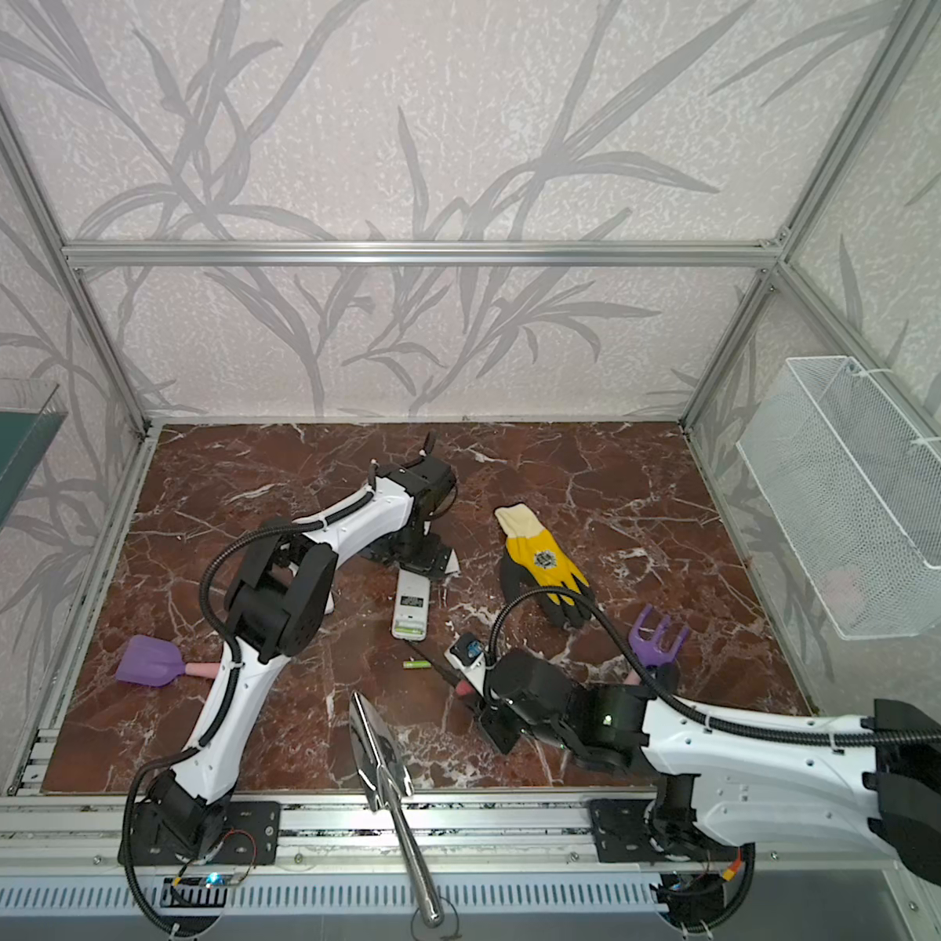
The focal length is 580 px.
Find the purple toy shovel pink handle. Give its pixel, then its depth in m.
(142, 649), 0.916 m
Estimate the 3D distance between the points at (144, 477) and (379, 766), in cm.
72.2
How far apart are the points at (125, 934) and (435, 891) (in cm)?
38.3
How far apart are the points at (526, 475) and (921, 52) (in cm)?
79.7
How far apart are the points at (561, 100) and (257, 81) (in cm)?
42.8
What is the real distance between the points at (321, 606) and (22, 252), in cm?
75.0
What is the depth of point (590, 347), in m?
1.16
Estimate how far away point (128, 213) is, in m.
0.94
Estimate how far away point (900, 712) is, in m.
0.46
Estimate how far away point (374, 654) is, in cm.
92.2
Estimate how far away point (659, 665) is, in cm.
87.4
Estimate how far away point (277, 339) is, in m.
1.13
